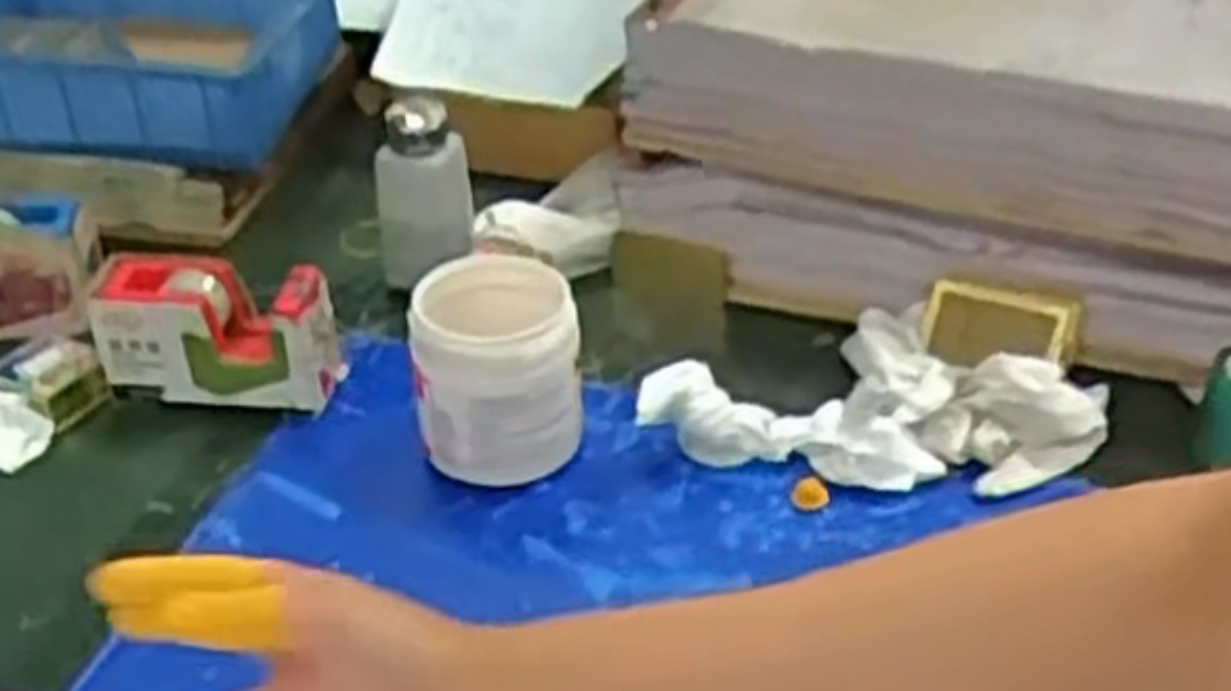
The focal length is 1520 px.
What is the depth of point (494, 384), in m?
0.833
